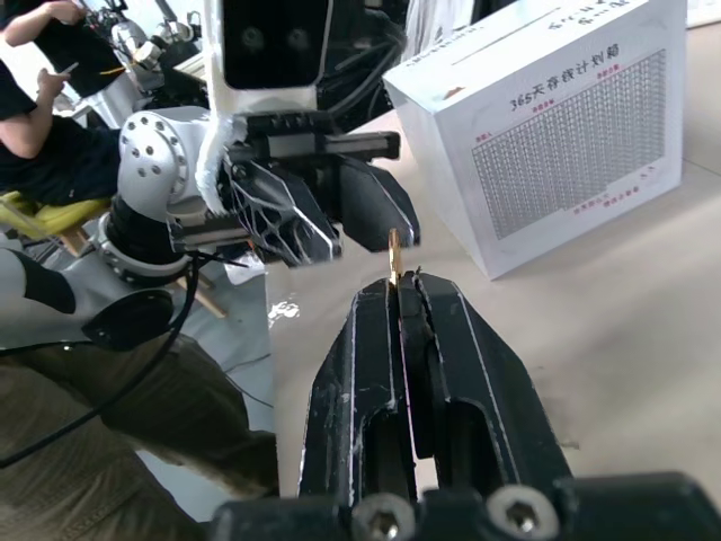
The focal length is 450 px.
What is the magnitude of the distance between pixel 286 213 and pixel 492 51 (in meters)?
0.211

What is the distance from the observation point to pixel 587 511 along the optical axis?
0.048 meters

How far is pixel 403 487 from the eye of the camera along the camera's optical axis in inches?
2.41

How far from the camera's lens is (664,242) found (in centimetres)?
33.1

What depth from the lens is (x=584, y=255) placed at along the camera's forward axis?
1.133 ft

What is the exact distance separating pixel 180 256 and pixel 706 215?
40.1 cm

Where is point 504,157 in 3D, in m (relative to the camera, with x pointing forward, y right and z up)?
(0.278, 0.094, 0.071)

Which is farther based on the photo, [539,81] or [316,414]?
[539,81]

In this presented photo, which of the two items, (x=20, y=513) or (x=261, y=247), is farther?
(x=20, y=513)

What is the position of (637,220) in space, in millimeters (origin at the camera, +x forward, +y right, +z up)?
(350, 225, 40)

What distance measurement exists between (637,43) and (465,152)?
0.113 m

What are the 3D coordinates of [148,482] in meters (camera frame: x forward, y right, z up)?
(0.499, -0.233, -0.240)

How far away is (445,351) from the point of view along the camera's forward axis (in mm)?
68

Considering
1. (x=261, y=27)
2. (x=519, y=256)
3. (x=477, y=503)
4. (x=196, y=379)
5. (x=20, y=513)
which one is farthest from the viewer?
(x=196, y=379)

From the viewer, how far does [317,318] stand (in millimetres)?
403

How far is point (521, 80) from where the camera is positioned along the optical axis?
10.02 inches

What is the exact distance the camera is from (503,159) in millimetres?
279

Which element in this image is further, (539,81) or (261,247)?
(539,81)

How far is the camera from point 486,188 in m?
0.288

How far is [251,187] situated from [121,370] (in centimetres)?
51.6

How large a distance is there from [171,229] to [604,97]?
0.850 ft

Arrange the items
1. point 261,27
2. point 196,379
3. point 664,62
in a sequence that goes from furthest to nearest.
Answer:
point 196,379, point 664,62, point 261,27

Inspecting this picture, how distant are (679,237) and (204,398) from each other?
663mm
